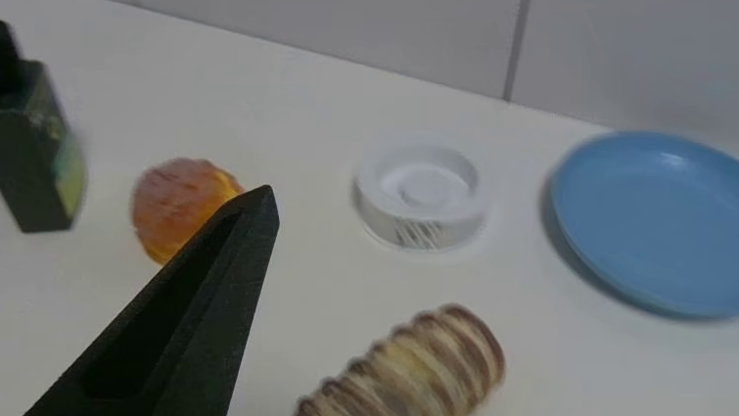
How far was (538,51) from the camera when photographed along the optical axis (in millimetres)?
565

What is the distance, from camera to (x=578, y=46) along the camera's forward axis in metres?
0.546

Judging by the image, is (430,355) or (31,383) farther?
(31,383)

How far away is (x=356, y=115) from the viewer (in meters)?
0.584

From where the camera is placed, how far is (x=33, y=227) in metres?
0.469

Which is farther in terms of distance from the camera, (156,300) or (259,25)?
(259,25)

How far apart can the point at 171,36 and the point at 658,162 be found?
19.10 inches

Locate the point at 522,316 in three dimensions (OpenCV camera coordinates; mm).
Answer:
(104, 74, 421)

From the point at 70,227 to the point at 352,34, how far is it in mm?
307

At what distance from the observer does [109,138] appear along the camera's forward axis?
0.552 meters

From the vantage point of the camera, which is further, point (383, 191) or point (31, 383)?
point (383, 191)

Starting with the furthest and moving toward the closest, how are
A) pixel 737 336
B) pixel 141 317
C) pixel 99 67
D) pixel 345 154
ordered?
1. pixel 99 67
2. pixel 345 154
3. pixel 737 336
4. pixel 141 317

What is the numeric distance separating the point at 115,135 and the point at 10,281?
0.158 metres

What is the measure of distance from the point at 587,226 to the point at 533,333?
113mm

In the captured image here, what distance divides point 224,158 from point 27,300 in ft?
0.575

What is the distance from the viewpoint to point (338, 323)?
0.418 metres

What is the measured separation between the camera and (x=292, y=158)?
0.540m

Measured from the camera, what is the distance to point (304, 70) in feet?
2.085

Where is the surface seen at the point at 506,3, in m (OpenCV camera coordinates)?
(0.120, -0.178, 0.547)

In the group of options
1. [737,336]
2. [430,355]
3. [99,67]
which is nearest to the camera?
[430,355]

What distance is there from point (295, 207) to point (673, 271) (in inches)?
11.42

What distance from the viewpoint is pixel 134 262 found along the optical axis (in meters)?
0.455

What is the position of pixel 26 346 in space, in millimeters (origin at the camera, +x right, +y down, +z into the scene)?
(-201, 83, 406)
